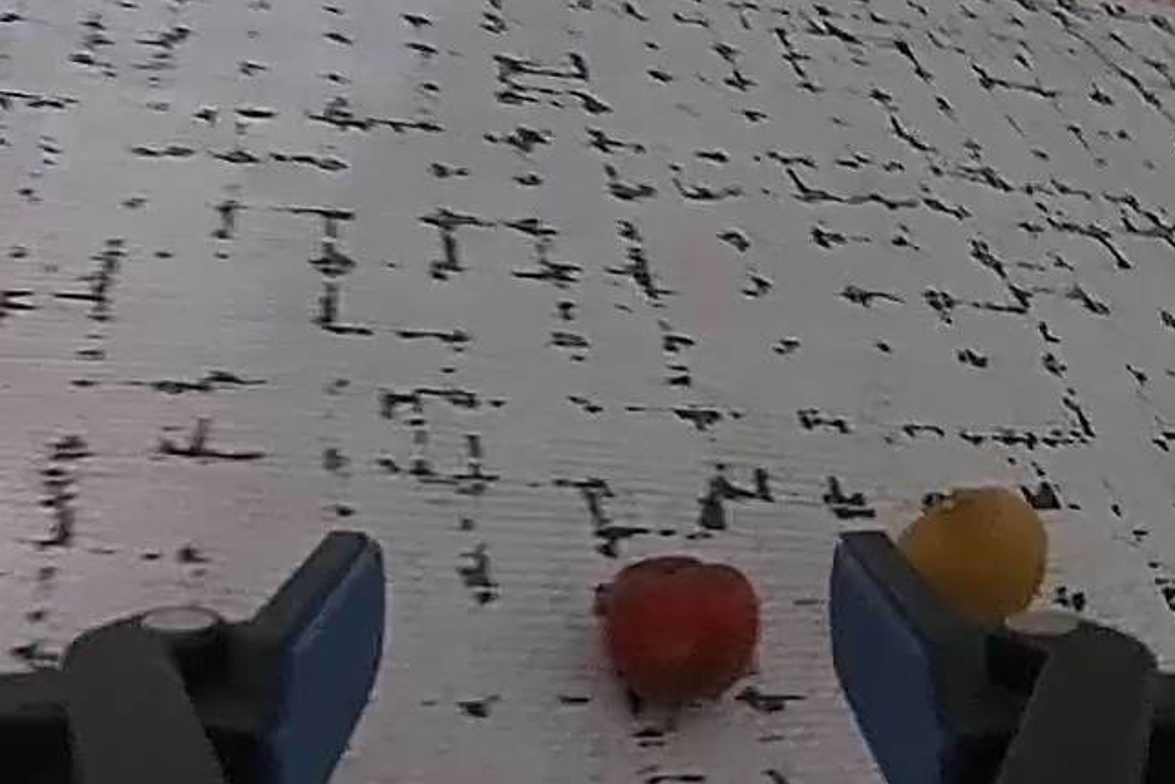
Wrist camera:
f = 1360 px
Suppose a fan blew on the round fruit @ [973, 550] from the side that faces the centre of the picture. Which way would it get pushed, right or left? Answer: right
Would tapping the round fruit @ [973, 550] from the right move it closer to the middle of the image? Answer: yes
